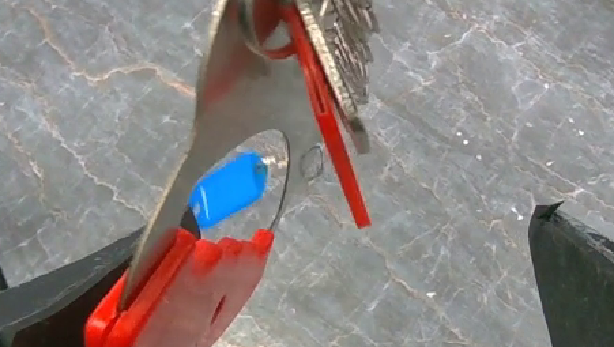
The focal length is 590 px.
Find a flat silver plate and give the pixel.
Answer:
[210,134]

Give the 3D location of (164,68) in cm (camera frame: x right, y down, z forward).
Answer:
(-10.1, -7.5, 43.1)

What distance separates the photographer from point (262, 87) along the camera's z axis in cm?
8.4

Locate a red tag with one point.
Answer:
(170, 302)

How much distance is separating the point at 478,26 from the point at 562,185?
13.2 centimetres

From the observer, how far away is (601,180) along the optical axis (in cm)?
35.9

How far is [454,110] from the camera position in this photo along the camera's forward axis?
0.390 meters

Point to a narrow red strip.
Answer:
(332, 151)

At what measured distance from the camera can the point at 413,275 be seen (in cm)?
35.2

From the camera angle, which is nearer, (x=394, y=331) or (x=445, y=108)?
(x=394, y=331)

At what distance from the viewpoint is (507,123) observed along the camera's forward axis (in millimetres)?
383

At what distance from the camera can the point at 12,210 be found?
40.2cm

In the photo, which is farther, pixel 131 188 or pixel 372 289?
pixel 131 188

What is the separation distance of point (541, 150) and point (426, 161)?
0.076 metres

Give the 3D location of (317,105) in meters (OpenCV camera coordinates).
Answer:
(0.002, -0.009, 0.081)

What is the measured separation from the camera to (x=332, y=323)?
34.8 cm

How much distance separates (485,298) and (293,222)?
0.126 m

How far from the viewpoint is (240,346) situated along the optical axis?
34.9 cm

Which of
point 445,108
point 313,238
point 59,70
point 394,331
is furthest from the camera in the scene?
point 59,70

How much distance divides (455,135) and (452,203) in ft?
0.158
